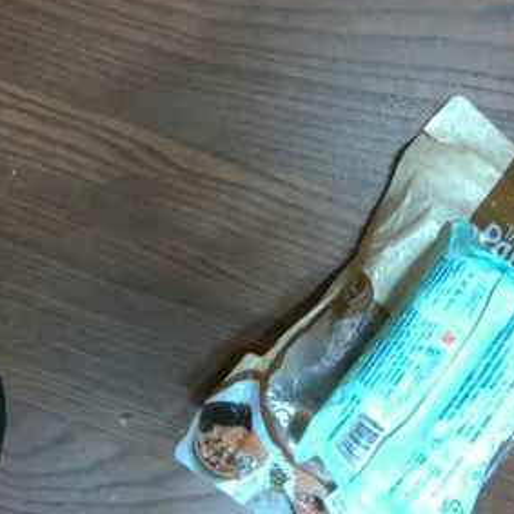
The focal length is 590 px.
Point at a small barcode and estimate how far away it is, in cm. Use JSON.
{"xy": [365, 433], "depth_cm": 25.5}
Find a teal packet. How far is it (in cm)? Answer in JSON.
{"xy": [453, 376], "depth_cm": 25.1}
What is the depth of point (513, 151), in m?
0.297
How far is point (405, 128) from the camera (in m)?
0.299
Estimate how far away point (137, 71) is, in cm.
29.5
